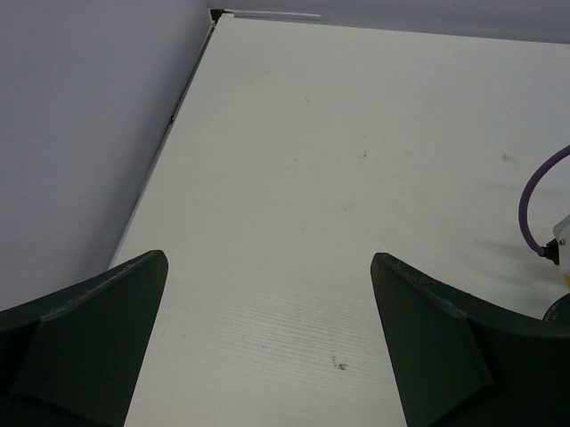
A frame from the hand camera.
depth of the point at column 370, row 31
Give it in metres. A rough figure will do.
0.60 metres
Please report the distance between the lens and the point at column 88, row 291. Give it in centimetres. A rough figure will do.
10 centimetres
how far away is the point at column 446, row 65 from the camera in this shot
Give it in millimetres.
555 millimetres
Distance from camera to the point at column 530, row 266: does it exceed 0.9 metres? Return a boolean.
False
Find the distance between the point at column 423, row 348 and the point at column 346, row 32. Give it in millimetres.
630 millimetres
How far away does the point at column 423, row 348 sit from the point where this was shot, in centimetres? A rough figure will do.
10 centimetres
